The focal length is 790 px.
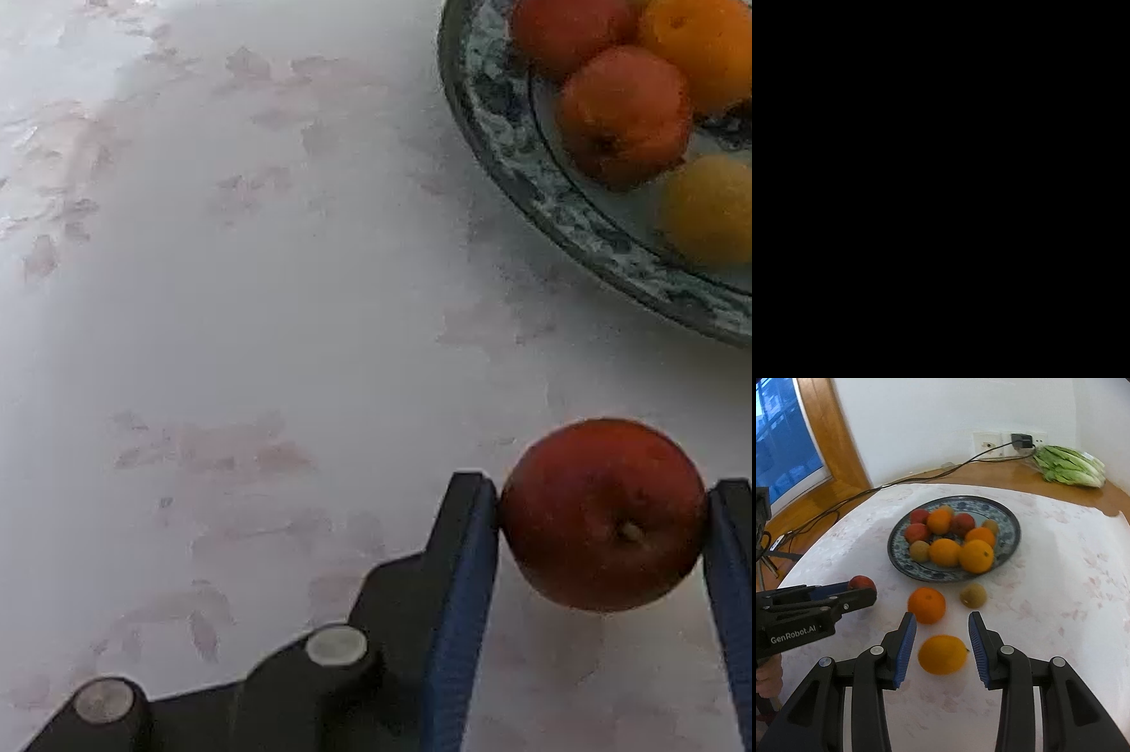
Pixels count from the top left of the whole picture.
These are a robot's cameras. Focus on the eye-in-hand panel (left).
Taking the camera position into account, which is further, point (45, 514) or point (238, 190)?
point (238, 190)

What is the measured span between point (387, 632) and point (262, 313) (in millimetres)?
92

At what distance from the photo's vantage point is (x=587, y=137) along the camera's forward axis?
16.6 centimetres

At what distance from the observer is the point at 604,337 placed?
166 millimetres

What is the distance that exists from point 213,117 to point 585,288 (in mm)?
103

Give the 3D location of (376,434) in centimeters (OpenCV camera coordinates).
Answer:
(0.0, 1.1, 15.5)

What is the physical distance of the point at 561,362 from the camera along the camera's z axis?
163 mm

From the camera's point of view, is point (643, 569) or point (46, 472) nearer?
point (643, 569)

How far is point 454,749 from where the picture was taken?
82mm

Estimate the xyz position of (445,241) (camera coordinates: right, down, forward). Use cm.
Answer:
(1.5, -3.0, 17.6)

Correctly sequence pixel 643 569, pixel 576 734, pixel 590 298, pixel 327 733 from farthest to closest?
pixel 590 298 → pixel 576 734 → pixel 643 569 → pixel 327 733

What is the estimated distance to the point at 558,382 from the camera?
16.0cm

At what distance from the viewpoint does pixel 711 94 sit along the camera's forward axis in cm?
17.3

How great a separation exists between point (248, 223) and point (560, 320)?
0.242 feet

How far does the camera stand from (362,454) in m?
0.153

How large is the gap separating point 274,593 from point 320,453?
29 millimetres

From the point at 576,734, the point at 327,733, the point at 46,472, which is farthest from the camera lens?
the point at 46,472

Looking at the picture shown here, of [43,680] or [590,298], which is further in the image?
[590,298]

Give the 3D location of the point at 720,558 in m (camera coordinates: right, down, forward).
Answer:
(0.046, 0.026, 0.100)

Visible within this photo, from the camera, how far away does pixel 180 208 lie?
0.178 m

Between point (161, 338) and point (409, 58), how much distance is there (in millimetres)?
103

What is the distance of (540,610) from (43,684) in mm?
94

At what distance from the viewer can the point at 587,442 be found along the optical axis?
111 millimetres
